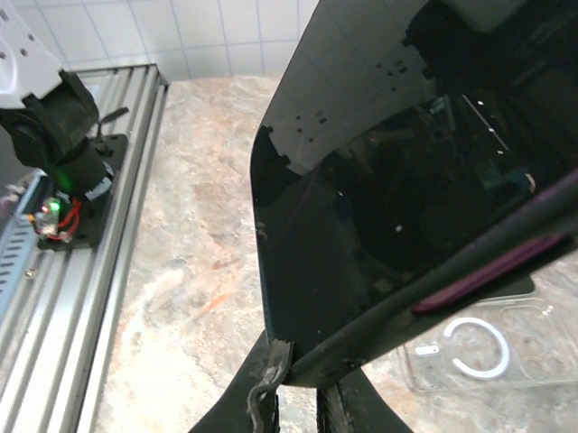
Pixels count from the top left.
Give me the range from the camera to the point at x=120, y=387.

About 12.2 inches.

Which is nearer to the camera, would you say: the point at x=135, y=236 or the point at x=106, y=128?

The point at x=135, y=236.

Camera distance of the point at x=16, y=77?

About 12.3 inches.

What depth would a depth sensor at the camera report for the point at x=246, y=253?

About 15.5 inches.

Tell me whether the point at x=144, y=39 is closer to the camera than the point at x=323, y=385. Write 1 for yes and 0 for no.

0

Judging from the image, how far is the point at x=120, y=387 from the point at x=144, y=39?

About 22.7 inches.

